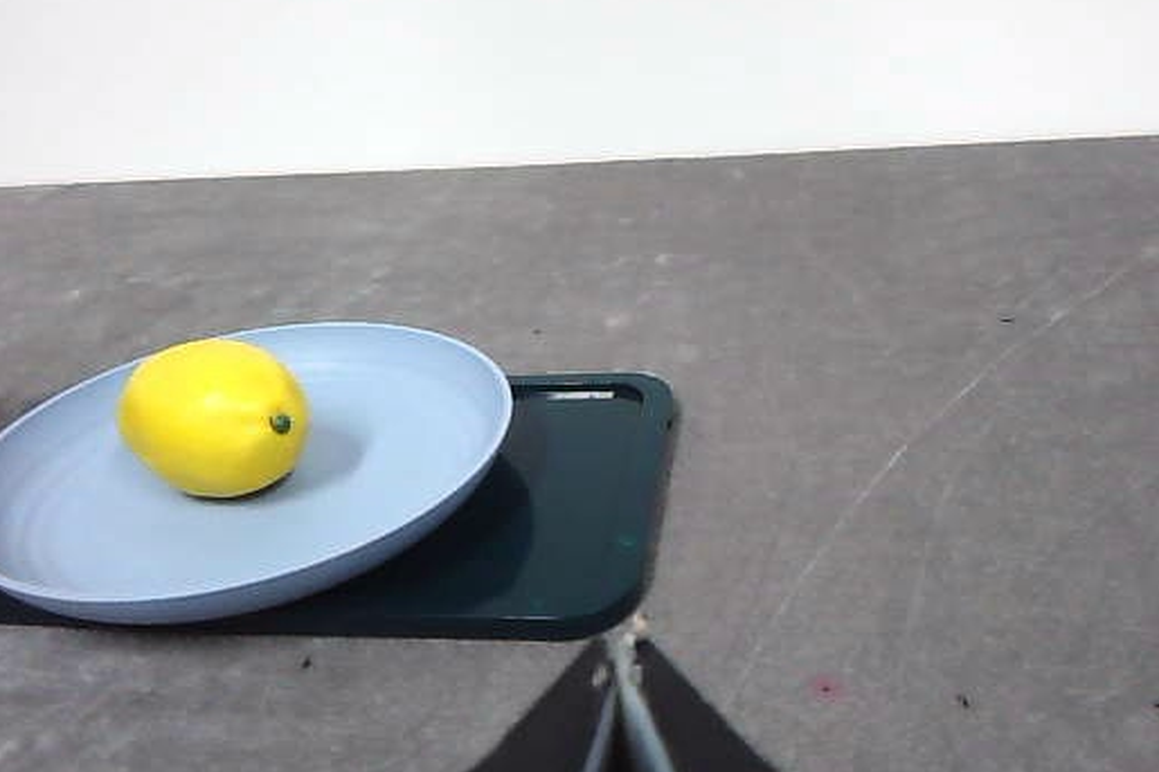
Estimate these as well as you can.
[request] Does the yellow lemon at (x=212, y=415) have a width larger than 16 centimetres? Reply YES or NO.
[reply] NO
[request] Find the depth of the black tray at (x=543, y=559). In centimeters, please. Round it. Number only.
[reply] 34
